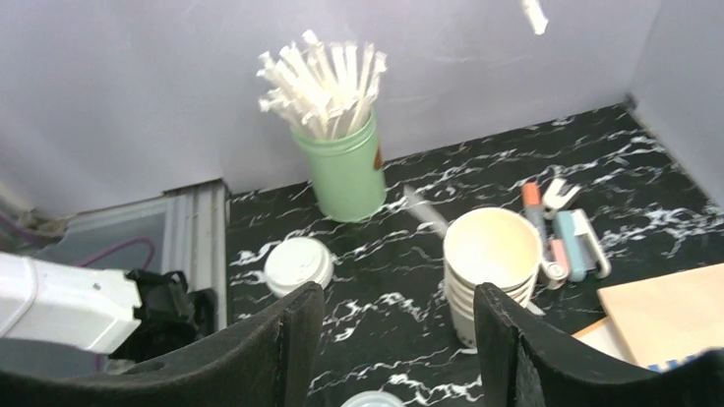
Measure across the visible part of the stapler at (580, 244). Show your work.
Real span ≈ 4.9 cm
Edge pixels: (564, 249), (598, 239)
Apparent span = √((598 − 564)² + (249 − 239)²) = 35 px
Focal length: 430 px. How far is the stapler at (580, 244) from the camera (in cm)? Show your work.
Distance = focal length × real span ÷ apparent span = 430 × 4.9 ÷ 35 = 60.2 cm
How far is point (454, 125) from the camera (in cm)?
72.9
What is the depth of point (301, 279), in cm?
54.8
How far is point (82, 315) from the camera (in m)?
0.360
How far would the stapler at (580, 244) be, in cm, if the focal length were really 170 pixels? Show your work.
Distance = focal length × real span ÷ apparent span = 170 × 4.9 ÷ 35 = 23.8 cm
